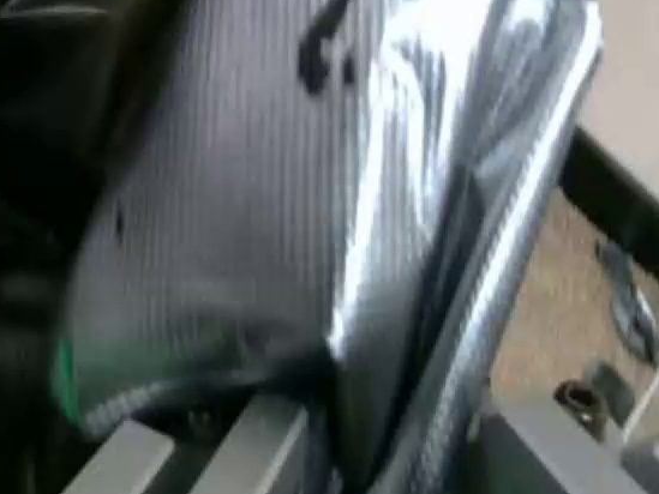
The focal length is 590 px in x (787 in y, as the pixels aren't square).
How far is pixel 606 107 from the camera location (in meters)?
0.547

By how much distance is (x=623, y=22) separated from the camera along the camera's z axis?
49.8cm

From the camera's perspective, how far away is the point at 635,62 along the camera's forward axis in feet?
1.684

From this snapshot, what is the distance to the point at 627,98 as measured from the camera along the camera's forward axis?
1.754 ft

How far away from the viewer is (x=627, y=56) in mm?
514
